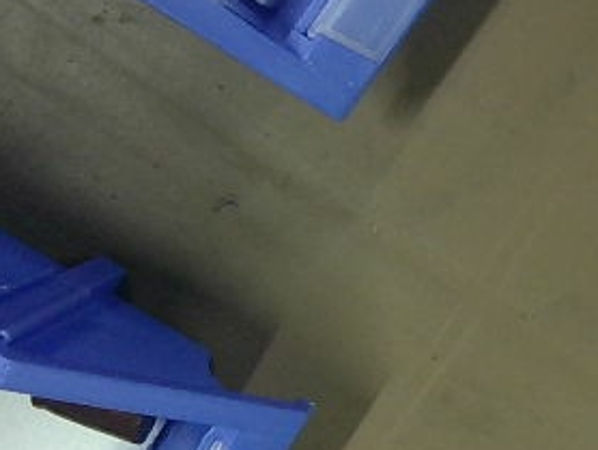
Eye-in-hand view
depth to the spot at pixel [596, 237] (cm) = 42
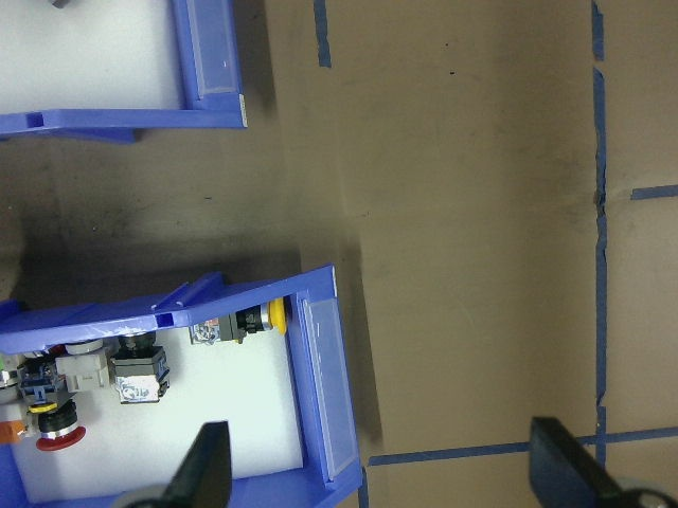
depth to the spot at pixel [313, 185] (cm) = 43
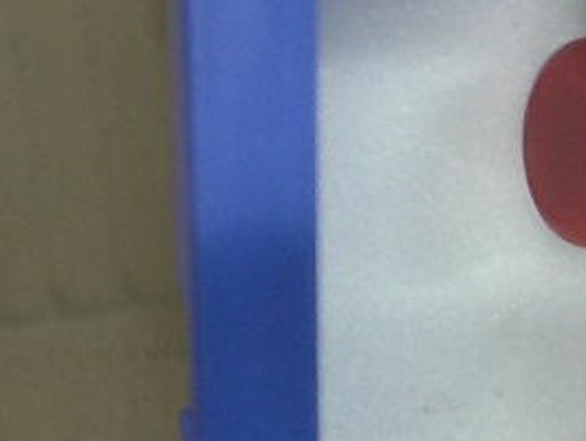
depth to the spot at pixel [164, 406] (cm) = 29
